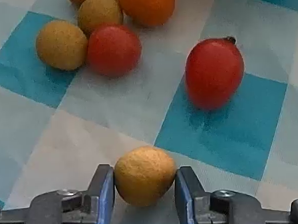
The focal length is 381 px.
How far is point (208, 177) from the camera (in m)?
0.176
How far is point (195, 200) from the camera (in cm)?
10.6
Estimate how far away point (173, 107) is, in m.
0.197
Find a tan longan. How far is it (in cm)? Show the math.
Location: (144, 174)
Endpoints: (121, 197), (166, 151)
Span in the image = √((166 - 121)² + (197 - 151)²) = 64 px
True span ≈ 2.4 cm
Depth = focal length · true span / span in the image = 381 · 2.4 / 64 = 14.3 cm
